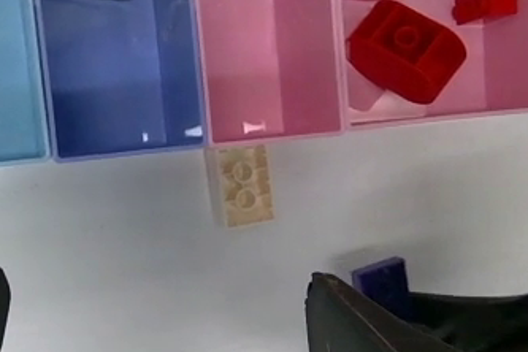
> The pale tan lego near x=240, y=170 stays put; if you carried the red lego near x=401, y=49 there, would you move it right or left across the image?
Left.
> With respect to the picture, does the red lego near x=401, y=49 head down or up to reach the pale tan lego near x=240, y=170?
Down.
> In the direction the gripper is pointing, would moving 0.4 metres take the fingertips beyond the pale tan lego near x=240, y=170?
Yep.
